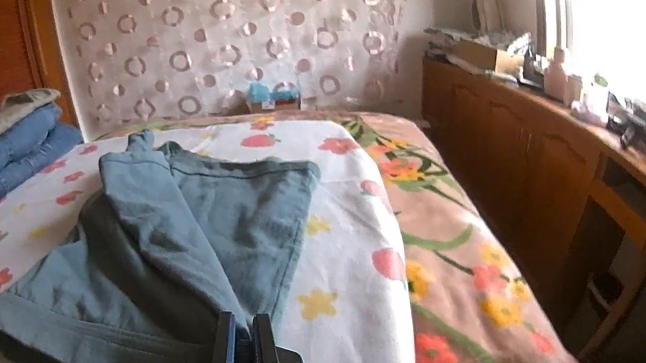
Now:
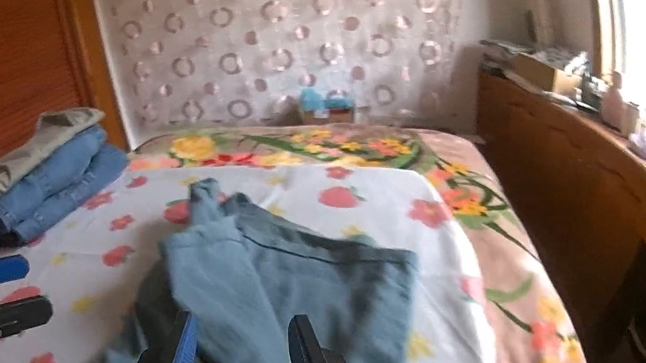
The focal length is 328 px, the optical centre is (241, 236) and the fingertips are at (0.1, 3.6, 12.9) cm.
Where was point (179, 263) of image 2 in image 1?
[112, 172]
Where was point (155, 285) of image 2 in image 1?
[95, 197]
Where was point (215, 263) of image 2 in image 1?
[143, 176]
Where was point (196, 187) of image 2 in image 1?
[133, 135]
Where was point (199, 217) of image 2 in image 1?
[133, 151]
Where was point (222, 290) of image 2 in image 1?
[147, 193]
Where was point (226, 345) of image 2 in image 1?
[144, 216]
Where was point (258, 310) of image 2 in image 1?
[175, 204]
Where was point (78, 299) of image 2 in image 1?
[33, 230]
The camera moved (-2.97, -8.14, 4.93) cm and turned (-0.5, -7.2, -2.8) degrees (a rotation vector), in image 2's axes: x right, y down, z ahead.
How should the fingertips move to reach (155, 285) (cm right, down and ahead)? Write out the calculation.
Match in image 1: (95, 197)
Lens distortion: small
With the camera's turn undone = (95, 197) rotated by (0.5, 7.2, 2.8) degrees = (144, 190)
Parallax in y = 190 − 285 = -95 px
Pixels from centre = 190 − 236 = -46 px
Depth = (focal length × move down − pixels from centre × move ahead) ÷ parallax = (328 × (-8.14) − (-46) × 4.93) ÷ (-95) = (-2669.92 − (-226.78)) ÷ (-95) = -2443.14 ÷ (-95) = 25.7 cm
Right of the camera ≈ -6.9 cm
Down from the camera ≈ 3.9 cm
From the fingertips = (right, down, depth) − fingertips = (-6.9, 3.9, 25.7) − (0.1, 3.6, 12.9) = (-7.0, 0.3, 12.8) cm
Is that point where the fingertips would close? no
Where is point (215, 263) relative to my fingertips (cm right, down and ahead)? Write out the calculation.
Match in image 1: (143, 176)
Lens distortion: small
With the camera's turn undone = (143, 176) rotated by (0.5, 7.2, 2.8) degrees = (189, 171)
Parallax in y = 171 − 263 = -92 px
Pixels from centre = 171 − 236 = -65 px
Depth = (focal length × move down − pixels from centre × move ahead) ÷ parallax = (328 × (-8.14) − (-65) × 4.93) ÷ (-92) = (-2669.92 − (-320.45)) ÷ (-92) = -2349.47 ÷ (-92) = 25.5 cm
Right of the camera = (x − centre x) × depth ÷ focal length = (215 − 241) × 25.5 ÷ 328 = -2.0 cm
Down from the camera = (y − centre y) × depth ÷ focal length = (263 − 236) × 25.5 ÷ 328 = 2.1 cm
From the fingertips = (right, down, depth) − fingertips = (-2.0, 2.1, 25.5) − (0.1, 3.6, 12.9) = (-2.1, -1.5, 12.6) cm
Is that point where the fingertips would close? no
